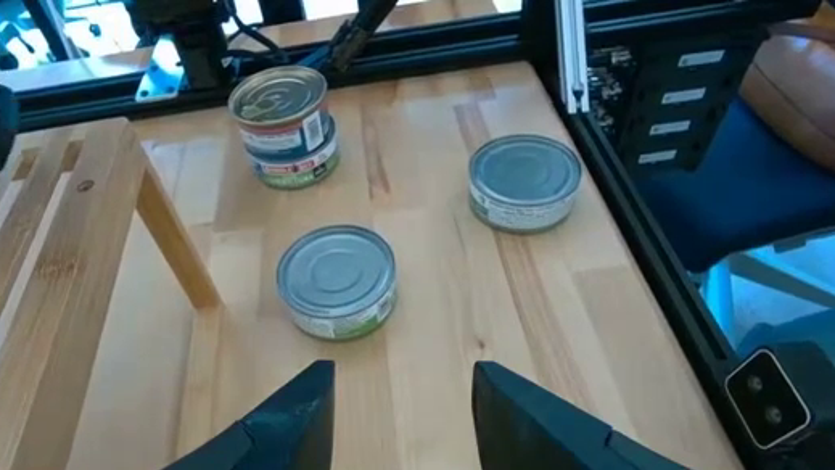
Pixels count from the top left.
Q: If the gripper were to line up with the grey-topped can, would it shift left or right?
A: left
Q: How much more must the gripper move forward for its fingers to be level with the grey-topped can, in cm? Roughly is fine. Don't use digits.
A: twenty-five centimetres
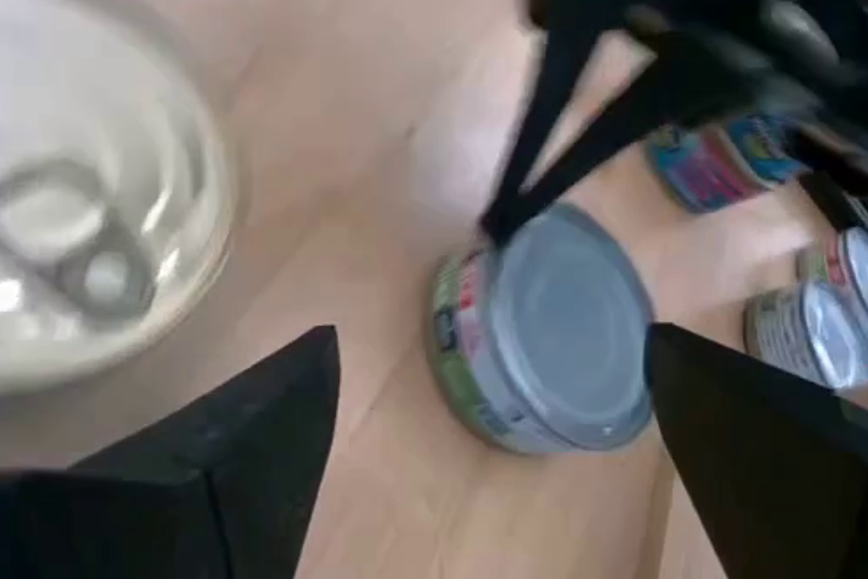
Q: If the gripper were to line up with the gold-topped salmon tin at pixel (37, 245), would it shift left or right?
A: left
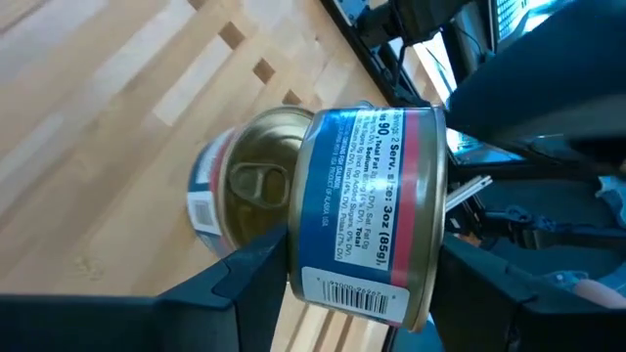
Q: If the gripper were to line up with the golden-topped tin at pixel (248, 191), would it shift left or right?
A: left
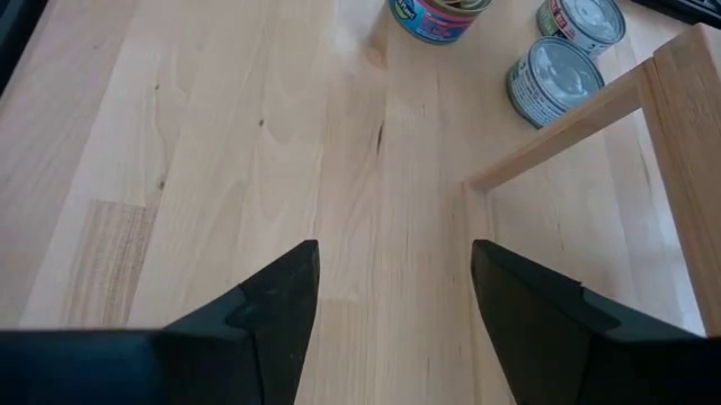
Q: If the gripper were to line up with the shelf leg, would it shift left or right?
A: right
